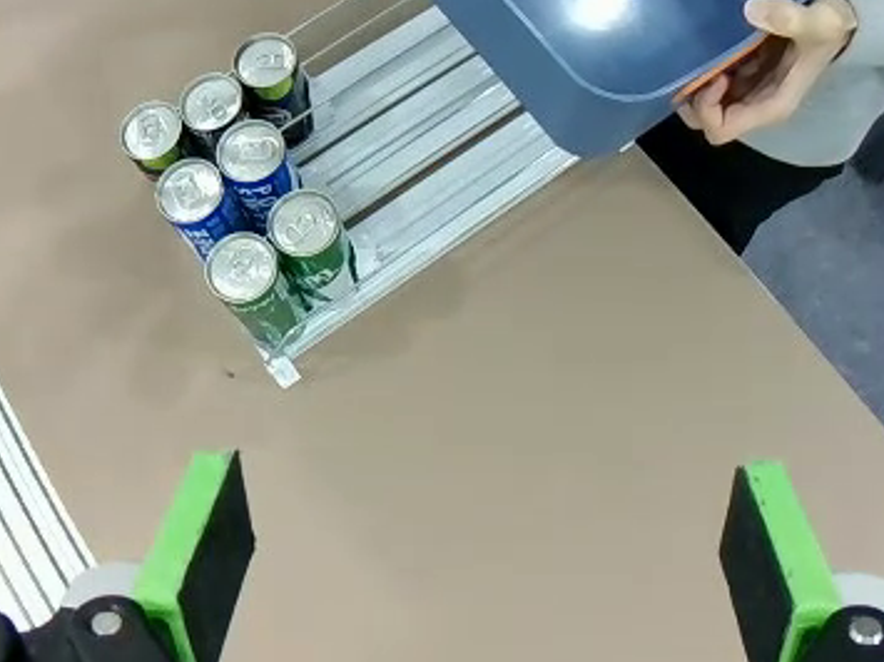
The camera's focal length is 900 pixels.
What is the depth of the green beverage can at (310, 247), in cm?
63.0
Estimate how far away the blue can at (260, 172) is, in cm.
65.1
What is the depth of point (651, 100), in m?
0.493
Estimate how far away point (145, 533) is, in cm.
67.5
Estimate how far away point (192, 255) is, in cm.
76.6
